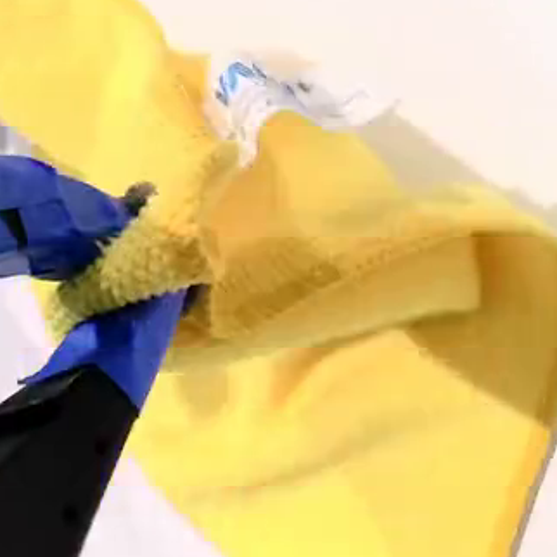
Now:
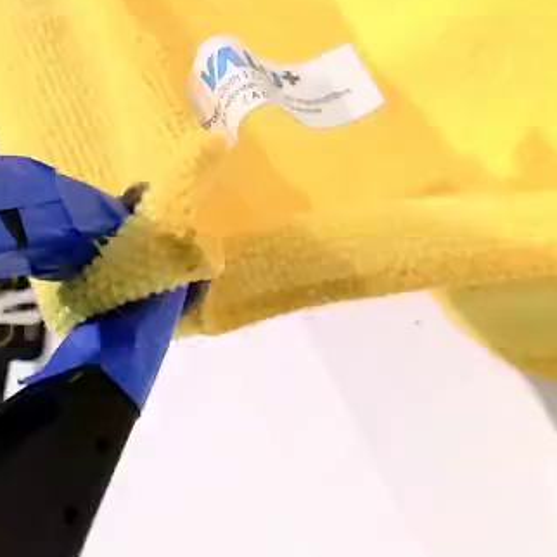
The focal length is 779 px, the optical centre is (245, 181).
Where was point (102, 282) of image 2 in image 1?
moved
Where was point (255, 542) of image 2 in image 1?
out of view
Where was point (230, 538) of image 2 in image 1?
out of view
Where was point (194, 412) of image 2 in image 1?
out of view
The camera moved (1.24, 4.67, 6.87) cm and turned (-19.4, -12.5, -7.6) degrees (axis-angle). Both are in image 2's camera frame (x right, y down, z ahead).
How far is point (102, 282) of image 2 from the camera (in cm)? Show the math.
Same point in image 1: it moved, so can't triangulate
Estimated depth: about 11.1 cm
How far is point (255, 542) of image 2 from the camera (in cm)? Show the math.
Same point in image 1: out of view, so can't triangulate
Estimated depth: about 30.8 cm
